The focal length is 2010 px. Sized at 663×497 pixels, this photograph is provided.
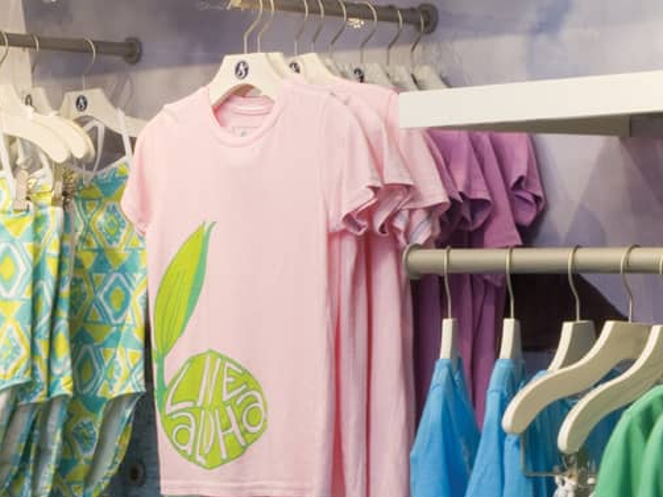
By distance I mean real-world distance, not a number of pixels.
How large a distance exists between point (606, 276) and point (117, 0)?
1178mm

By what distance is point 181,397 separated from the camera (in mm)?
3006

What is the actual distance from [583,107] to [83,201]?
1154 millimetres

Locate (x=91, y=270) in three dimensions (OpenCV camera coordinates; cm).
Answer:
(-39, 4, 334)

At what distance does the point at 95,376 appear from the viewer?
3354 millimetres

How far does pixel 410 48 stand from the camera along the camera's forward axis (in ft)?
10.3

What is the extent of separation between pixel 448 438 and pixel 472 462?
6 centimetres

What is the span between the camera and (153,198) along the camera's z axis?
3080 millimetres

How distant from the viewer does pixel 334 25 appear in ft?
10.8

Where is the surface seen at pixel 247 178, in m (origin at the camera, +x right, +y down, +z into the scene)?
(-0.12, -0.10, 2.92)

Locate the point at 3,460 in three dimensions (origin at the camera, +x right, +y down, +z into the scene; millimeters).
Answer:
(-539, 350, 3359)

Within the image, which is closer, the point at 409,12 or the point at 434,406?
the point at 434,406

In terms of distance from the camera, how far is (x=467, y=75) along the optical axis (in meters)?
3.06

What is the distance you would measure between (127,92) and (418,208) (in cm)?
97

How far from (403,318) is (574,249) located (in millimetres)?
376

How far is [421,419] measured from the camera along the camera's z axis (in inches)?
107

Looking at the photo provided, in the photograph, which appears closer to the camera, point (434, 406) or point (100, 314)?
point (434, 406)

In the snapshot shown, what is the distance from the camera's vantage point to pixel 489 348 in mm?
2870

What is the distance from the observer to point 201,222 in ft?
9.77

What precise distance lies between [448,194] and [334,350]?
273mm
